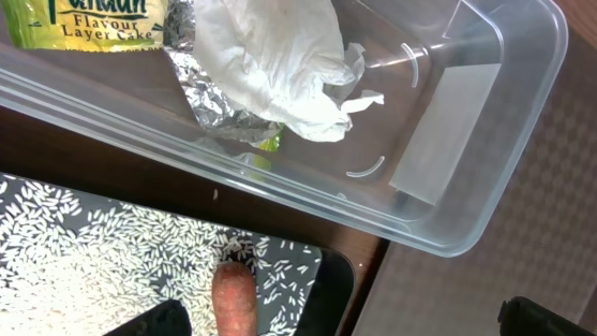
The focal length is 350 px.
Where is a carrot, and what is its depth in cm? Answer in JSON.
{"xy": [234, 286], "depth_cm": 21.1}
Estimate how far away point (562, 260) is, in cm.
35.4
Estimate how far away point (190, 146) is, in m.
0.203
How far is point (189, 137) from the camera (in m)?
0.203
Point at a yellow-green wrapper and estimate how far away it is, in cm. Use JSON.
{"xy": [98, 26], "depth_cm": 17.1}
